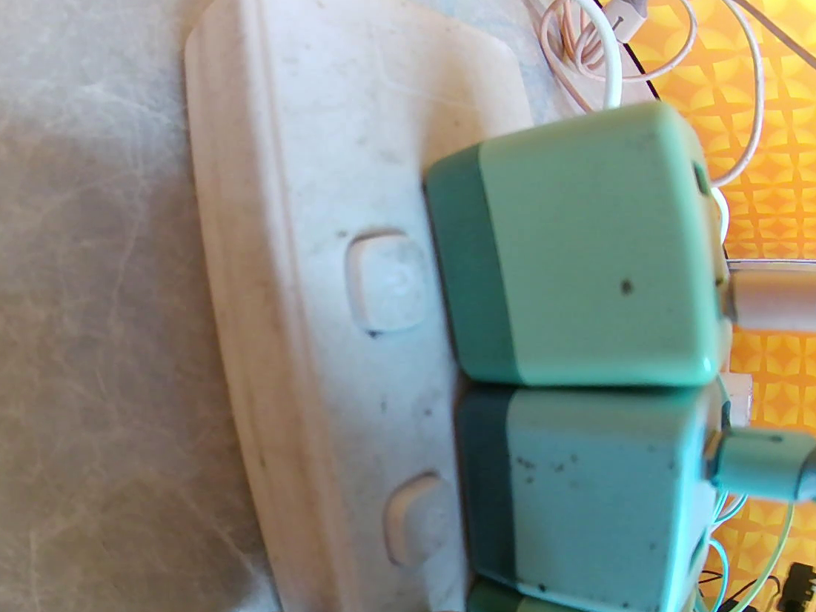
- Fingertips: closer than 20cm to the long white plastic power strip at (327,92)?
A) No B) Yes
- B
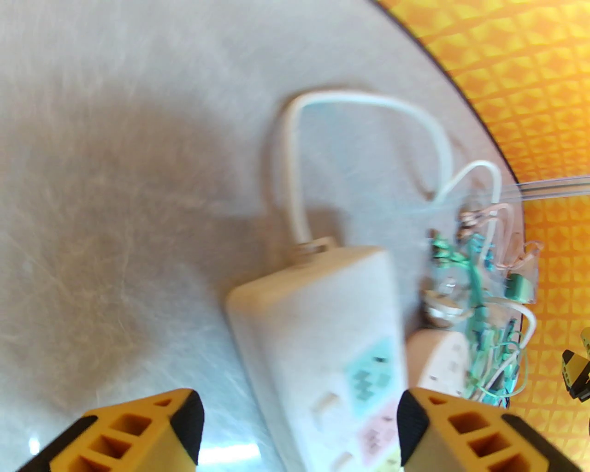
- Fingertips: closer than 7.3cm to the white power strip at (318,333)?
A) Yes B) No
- A
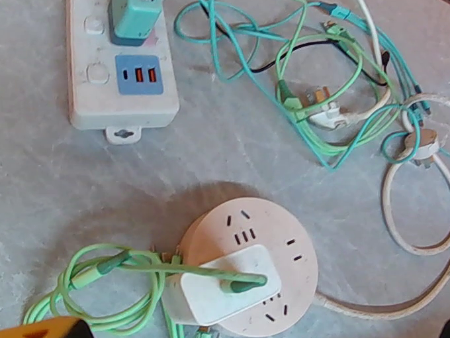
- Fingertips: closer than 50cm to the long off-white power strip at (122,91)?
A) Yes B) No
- A
